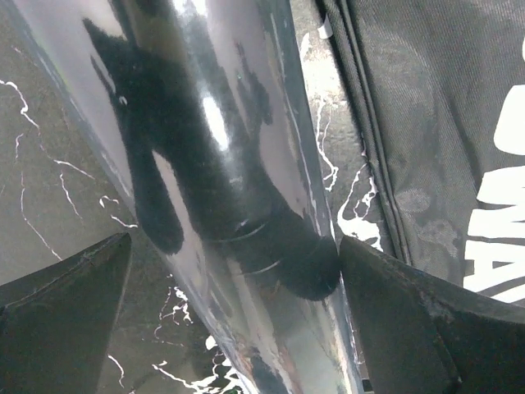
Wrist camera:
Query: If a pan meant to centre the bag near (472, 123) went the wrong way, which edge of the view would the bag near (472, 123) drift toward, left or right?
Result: right
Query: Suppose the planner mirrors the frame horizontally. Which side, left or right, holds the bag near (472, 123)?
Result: left
